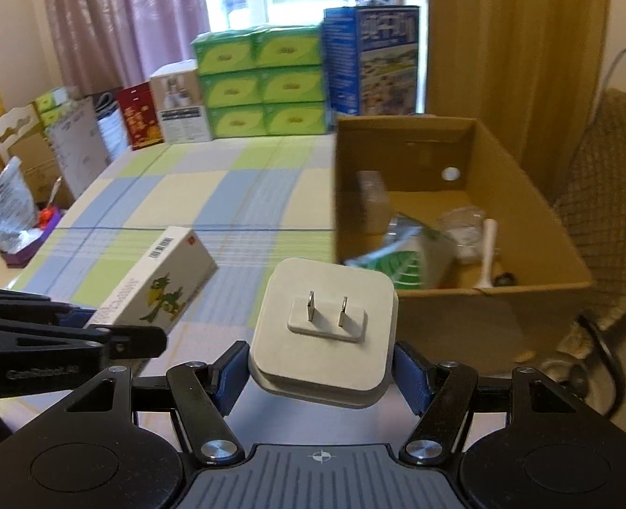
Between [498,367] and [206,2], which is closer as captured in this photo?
[498,367]

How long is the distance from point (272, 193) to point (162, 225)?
191 mm

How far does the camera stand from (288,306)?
0.134m

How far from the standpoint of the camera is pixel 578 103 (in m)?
0.680

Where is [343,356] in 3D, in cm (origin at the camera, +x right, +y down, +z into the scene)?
(1.1, 3.7, 12.3)

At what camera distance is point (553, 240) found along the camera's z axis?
0.275 meters

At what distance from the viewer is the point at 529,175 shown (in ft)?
2.819

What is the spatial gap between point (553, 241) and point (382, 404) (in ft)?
0.735

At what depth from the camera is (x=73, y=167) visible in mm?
1147

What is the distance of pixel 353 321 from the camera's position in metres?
0.128

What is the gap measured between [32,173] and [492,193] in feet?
4.972

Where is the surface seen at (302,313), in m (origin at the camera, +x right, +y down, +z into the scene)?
(-0.004, 0.022, 0.130)

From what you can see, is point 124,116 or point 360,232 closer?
point 360,232

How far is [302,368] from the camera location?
121mm

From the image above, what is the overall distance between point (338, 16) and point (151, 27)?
1.321 meters

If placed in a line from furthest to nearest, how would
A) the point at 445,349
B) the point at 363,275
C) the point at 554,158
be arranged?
the point at 554,158, the point at 445,349, the point at 363,275

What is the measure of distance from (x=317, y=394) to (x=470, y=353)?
203 millimetres

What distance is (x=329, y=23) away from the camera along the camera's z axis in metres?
0.567

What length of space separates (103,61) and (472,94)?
1.802 meters

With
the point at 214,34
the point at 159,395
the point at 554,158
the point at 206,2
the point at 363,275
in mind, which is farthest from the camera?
the point at 206,2

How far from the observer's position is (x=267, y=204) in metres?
0.552

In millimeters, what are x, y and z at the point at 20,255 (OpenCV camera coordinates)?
(-1018, -4, 906)

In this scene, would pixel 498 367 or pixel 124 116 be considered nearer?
pixel 498 367
